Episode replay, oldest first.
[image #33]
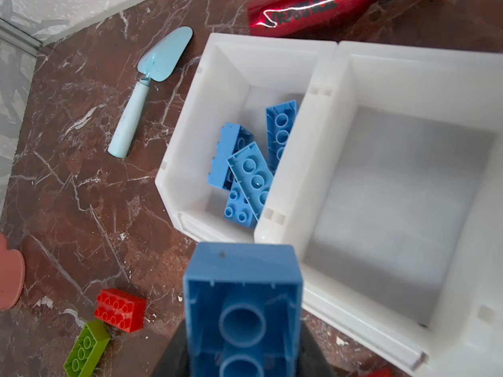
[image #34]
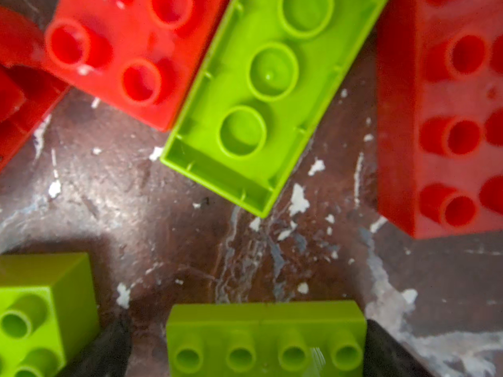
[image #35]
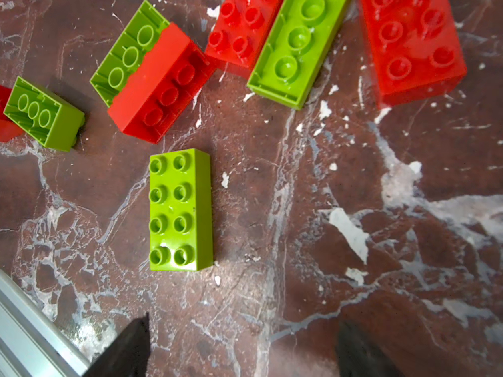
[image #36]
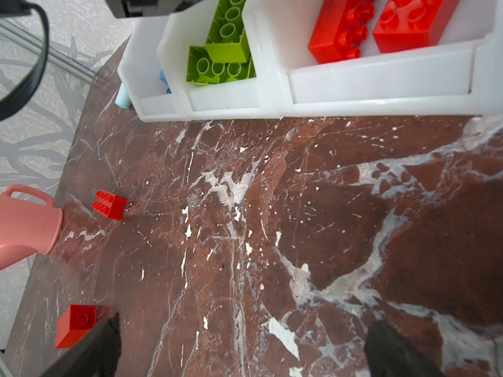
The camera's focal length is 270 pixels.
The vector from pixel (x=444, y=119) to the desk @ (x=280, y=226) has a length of 11.5 centimetres.
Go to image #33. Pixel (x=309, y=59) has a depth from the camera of 20.5 centimetres.
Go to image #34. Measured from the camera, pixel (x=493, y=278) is 9.7 centimetres away.
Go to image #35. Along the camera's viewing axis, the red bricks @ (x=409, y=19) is 11.9 centimetres out.
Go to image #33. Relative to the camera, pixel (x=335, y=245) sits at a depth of 24.2 centimetres.
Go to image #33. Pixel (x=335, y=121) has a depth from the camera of 20.2 centimetres.
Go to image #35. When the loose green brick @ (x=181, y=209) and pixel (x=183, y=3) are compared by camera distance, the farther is pixel (x=183, y=3).
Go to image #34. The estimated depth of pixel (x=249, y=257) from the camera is 9.1 centimetres.
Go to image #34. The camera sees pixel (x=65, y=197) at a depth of 8.4 centimetres.
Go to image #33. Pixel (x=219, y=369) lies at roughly 7.7 centimetres from the camera.
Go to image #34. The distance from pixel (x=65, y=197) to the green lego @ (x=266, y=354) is 7.9 centimetres.
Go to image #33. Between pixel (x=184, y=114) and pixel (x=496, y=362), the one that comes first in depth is pixel (x=496, y=362).
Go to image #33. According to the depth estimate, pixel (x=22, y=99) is 61.2 centimetres from the camera.
